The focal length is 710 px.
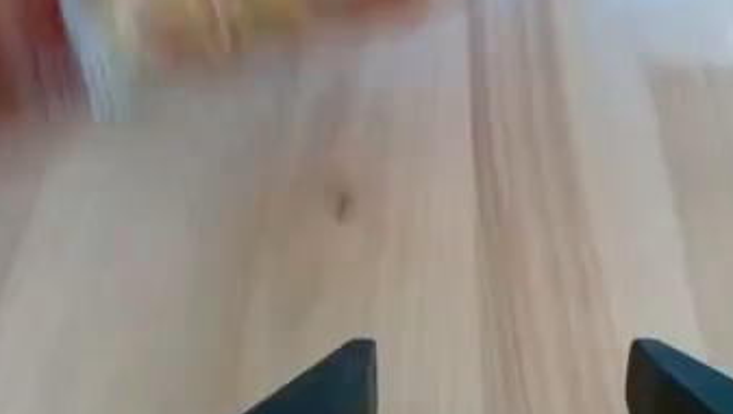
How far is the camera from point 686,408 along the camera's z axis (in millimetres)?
80

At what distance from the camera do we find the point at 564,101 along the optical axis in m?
0.18

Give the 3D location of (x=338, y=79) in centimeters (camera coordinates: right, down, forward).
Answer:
(-0.7, -3.2, 18.0)

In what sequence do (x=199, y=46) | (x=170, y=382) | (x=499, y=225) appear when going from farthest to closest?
(x=199, y=46), (x=499, y=225), (x=170, y=382)

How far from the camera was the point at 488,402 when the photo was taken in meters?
0.13

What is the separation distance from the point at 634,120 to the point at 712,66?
3.5 cm

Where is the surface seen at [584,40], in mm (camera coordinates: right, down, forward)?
(60, -46, 192)

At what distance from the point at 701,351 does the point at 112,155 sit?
136 mm

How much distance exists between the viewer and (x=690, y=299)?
146mm

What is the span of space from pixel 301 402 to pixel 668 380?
1.81 inches

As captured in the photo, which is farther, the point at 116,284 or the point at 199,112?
the point at 199,112

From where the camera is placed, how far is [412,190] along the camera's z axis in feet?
0.53

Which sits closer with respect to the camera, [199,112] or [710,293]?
[710,293]

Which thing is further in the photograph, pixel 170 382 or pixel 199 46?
pixel 199 46

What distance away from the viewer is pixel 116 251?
0.15m

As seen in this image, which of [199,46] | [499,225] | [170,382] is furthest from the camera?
[199,46]

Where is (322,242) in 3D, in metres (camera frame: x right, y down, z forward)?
(-0.009, 0.008, 0.153)

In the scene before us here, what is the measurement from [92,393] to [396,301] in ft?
0.20

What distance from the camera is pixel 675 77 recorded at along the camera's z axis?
0.18 metres

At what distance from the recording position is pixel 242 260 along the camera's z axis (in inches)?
5.91

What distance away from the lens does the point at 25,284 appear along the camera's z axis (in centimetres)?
14.6

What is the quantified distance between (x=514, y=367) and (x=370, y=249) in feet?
0.13
